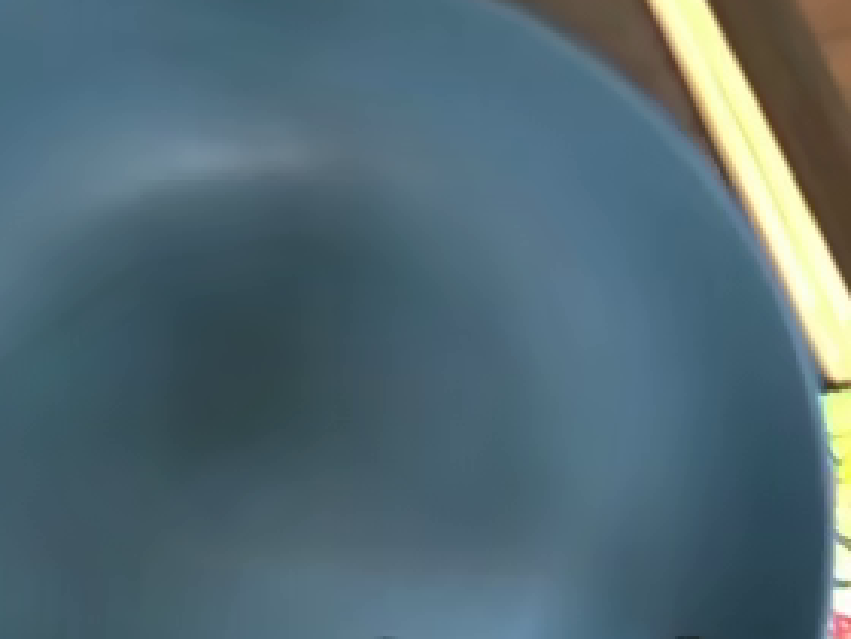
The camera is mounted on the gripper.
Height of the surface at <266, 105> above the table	17 mm.
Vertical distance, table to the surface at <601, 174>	40 mm.
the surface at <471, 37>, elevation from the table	44 mm.
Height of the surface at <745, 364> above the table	48 mm.
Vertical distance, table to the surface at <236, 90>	20 mm.
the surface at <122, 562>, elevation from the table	0 mm.
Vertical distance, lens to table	210 mm.
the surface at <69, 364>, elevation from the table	0 mm.
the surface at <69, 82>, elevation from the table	26 mm.
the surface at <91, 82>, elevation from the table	24 mm.
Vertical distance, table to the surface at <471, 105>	33 mm.
